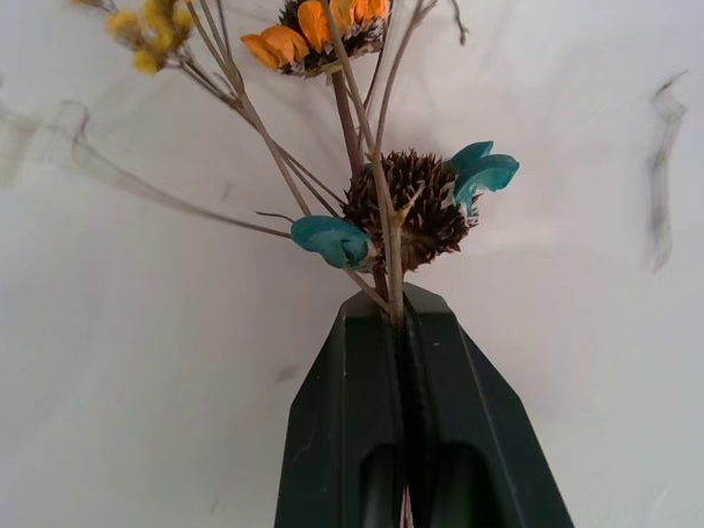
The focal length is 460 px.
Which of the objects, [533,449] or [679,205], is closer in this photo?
[533,449]

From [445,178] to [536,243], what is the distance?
0.036 m

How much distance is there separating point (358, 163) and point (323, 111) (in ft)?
0.067

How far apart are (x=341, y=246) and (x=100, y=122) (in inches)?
3.33

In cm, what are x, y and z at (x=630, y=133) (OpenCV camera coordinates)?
(8.0, -3.8, 12.9)

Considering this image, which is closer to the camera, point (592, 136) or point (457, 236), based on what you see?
point (457, 236)

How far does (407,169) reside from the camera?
0.334 feet

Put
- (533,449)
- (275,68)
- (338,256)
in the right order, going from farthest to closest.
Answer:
1. (275,68)
2. (338,256)
3. (533,449)

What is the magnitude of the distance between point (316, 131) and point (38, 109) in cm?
8.0

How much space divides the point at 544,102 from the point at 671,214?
0.154ft

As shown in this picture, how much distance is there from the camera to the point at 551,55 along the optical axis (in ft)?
0.438

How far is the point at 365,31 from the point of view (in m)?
0.116

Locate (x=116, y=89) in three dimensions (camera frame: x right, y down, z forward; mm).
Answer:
(-66, -49, 126)

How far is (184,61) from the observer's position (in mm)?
122

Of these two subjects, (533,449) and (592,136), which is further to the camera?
(592,136)

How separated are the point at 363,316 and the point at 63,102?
112 mm

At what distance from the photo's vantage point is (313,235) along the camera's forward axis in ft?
0.289

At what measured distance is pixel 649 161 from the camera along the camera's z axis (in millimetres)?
127

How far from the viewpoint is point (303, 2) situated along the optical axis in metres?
0.115

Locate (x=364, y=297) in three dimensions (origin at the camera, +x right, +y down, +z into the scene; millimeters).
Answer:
(2, 7, 91)

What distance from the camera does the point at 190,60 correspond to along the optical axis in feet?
0.397

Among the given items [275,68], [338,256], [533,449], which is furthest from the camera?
[275,68]

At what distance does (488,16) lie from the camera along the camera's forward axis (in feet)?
0.441
